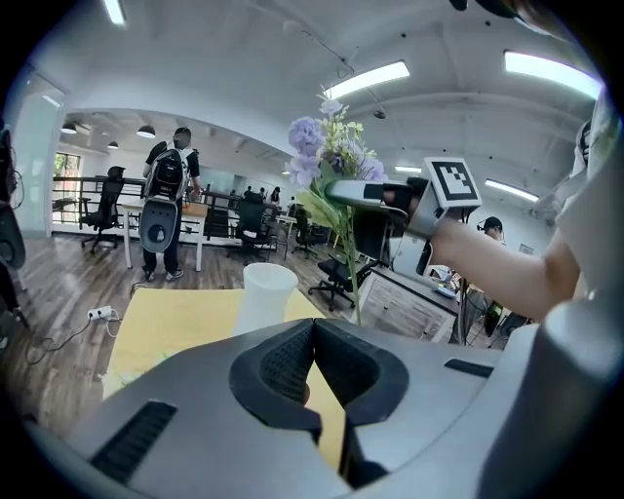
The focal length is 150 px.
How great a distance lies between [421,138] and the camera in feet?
8.89

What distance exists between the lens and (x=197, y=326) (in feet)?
1.06

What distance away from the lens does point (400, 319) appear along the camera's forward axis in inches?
85.32

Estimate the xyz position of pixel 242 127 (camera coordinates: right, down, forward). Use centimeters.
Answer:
(-140.6, -239.5, 227.5)

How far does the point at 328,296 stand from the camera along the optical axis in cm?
234.9

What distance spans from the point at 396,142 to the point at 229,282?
505.1 cm

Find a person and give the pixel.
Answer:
(182, 139)

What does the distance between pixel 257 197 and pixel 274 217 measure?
829 mm

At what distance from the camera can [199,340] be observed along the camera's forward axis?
11.30 inches

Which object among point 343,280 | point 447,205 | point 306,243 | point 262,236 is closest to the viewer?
point 447,205

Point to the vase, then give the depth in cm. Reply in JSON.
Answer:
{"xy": [265, 297], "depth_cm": 19.1}

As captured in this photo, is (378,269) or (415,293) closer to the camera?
(415,293)

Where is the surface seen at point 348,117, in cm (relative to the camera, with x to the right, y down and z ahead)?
(89.9, -331.8, 297.4)

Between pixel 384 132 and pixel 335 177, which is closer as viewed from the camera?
pixel 335 177

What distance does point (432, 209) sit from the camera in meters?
0.13

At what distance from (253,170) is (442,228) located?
21.652 ft

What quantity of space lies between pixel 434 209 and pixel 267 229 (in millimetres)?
2835

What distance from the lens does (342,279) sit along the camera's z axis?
192.9 cm

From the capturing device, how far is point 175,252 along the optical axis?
133.4 centimetres
